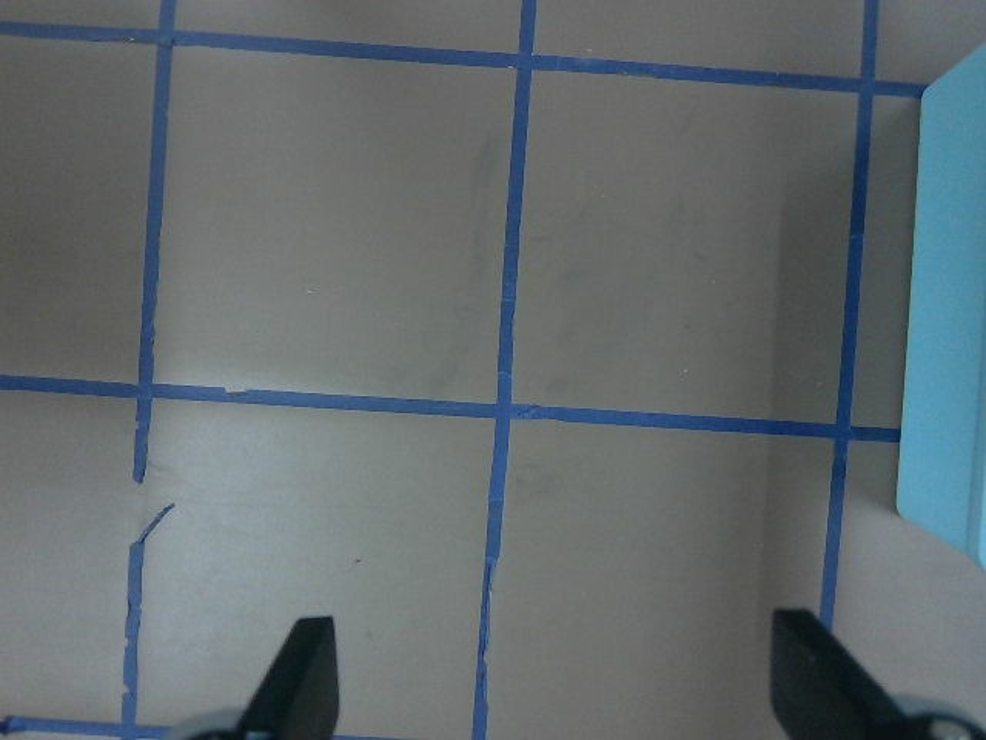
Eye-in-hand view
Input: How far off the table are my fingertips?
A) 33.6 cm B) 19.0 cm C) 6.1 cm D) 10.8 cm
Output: A
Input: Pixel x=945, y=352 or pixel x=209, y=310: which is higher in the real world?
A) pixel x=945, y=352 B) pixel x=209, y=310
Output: A
